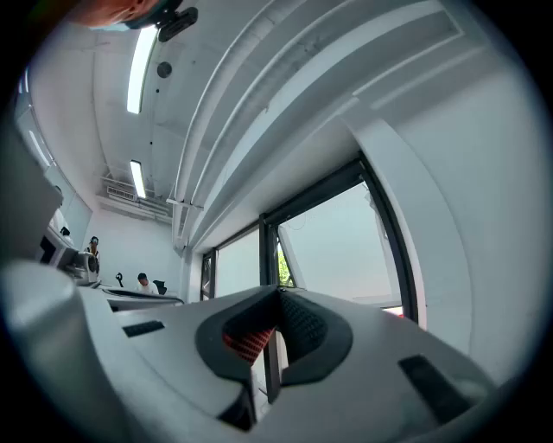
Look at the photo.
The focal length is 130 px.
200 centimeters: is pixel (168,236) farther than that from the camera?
Yes.
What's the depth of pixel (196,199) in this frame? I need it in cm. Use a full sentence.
Pixel (196,199) lies at roughly 123.8 centimeters from the camera.
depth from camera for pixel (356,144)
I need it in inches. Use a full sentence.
Pixel (356,144) lies at roughly 22.0 inches from the camera.
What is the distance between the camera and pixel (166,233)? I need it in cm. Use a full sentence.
Pixel (166,233) is at a depth of 324.4 centimeters.
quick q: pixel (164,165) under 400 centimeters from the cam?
Yes.
